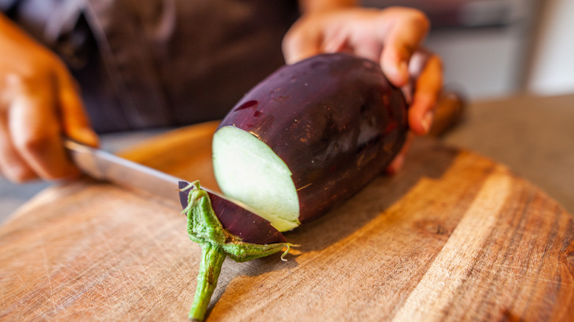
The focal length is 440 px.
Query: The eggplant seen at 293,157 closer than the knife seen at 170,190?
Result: Yes.
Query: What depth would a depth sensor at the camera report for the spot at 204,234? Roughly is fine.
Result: 24 cm.
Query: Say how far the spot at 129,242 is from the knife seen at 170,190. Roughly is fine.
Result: 4 cm.
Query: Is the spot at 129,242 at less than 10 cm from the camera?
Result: No.
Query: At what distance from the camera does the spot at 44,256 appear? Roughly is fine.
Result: 28 cm.
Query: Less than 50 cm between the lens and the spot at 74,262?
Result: Yes.
